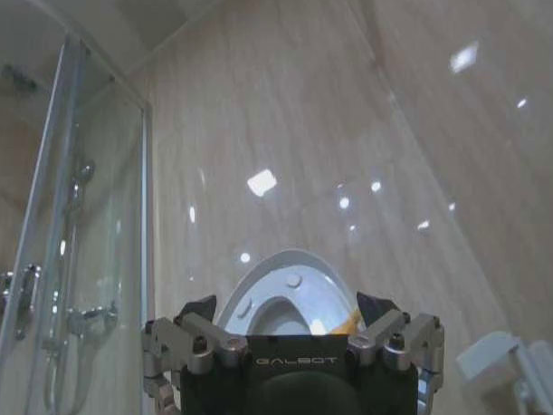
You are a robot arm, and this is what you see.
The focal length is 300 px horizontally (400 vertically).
The camera is separated from the spot at (59, 295) by 87 centimeters.
Comparing the spot at (95, 13) and the spot at (447, 26), the smaller distance from the camera belongs to the spot at (447, 26).
In this image, the depth of the spot at (239, 232) is roughly 112 centimeters.
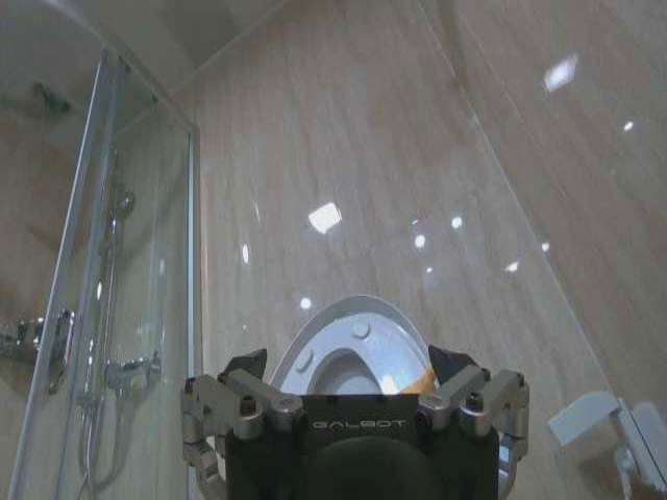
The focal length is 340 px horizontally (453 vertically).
The camera is separated from the spot at (367, 159) by 116 centimeters.
Comparing the spot at (488, 23) and the spot at (619, 414), the smaller distance from the camera belongs to the spot at (619, 414).
In this image, the depth of the spot at (390, 21) is roughly 133 centimeters.
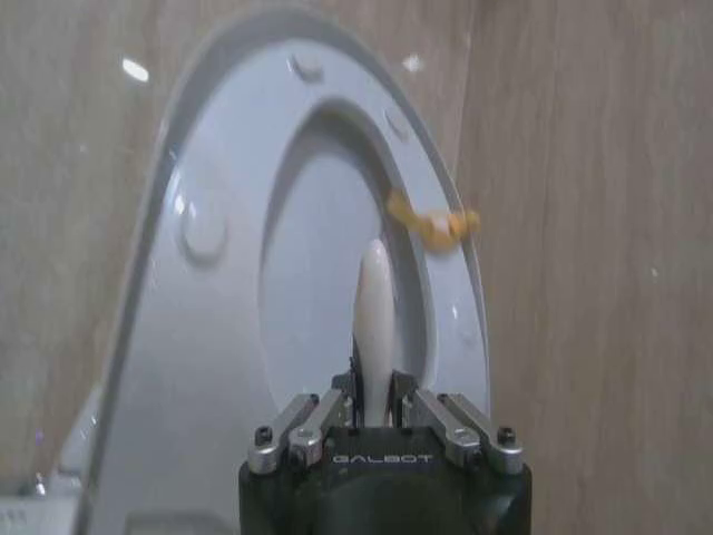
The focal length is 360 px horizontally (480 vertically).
The camera is separated from the spot at (638, 60) by 57 centimeters.
Comparing the spot at (281, 224) and the spot at (467, 175), the smaller distance from the camera belongs to the spot at (281, 224).
In this image, the depth of the spot at (160, 360) is roughly 22 centimeters.
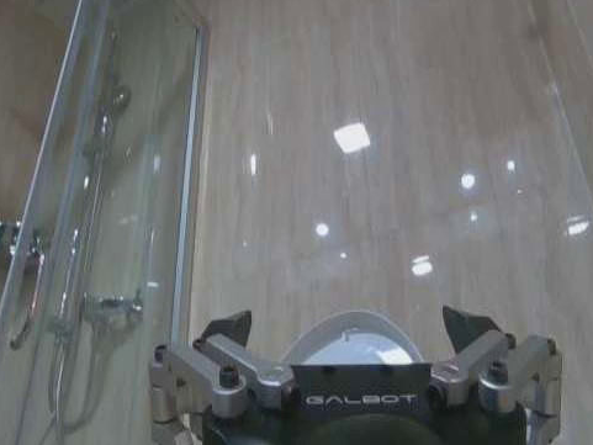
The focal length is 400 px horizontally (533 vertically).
The camera is separated from the spot at (588, 381) by 68 centimeters.
Comparing the spot at (266, 249) and the spot at (533, 58), the smaller distance from the camera belongs to the spot at (533, 58).
In this image, the depth of the spot at (255, 63) is roughly 141 centimeters.
